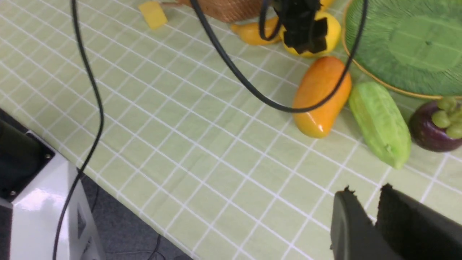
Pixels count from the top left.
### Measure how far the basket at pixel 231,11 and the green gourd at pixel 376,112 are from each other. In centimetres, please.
30.2 cm

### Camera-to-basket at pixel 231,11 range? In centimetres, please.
55.7 cm

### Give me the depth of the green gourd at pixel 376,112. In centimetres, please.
39.5 cm

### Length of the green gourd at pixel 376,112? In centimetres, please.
11.6 cm

